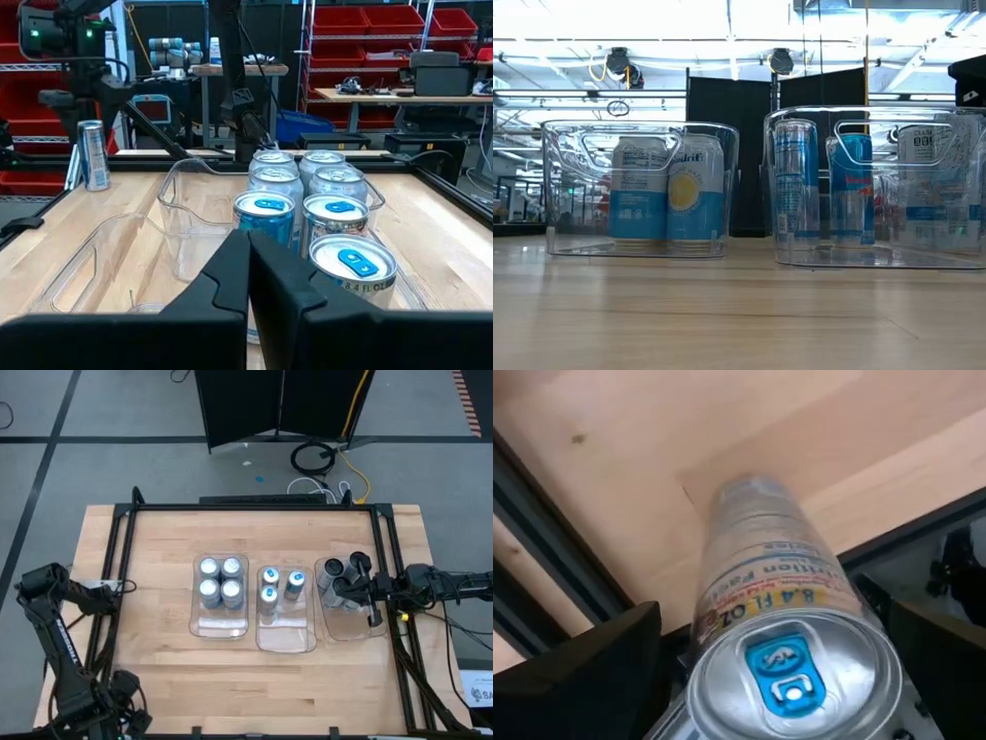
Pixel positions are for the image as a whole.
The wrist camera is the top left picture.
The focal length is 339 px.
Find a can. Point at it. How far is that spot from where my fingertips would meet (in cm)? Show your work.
Where the fingertips would meet: pixel (246, 241), depth ≈ 10.9 cm
Can: pixel (94, 156), depth ≈ 66.5 cm
Forward = object depth − fingertip depth = 66.5 − 10.9 = 55.6 cm
Right of the fingertips ≈ -24.6 cm
Down from the fingertips ≈ -7.2 cm
Total distance = √(forward² + right² + down²) = √(55.6² + (-24.6)² + (-7.2)²) = 61.2 cm
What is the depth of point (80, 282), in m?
0.412
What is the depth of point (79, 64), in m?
0.579
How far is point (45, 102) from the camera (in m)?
0.566
